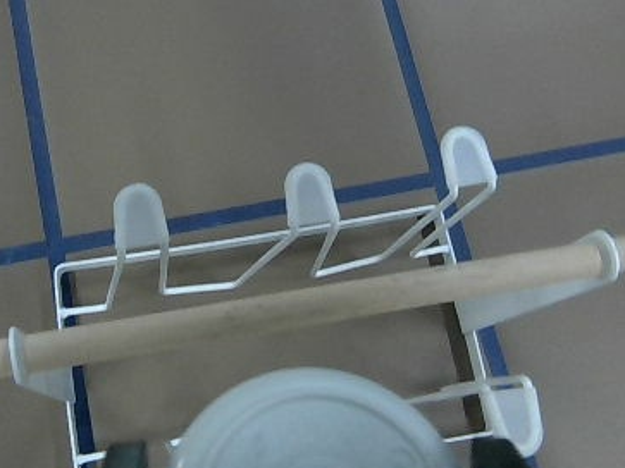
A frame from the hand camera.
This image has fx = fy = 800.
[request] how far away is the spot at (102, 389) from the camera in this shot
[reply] 17.2 inches
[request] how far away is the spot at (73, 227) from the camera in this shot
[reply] 18.0 inches
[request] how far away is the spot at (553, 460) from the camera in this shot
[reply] 18.4 inches
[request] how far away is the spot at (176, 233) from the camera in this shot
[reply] 18.4 inches
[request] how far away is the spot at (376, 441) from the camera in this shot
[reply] 5.8 inches
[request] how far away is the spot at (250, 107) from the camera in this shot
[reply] 19.4 inches
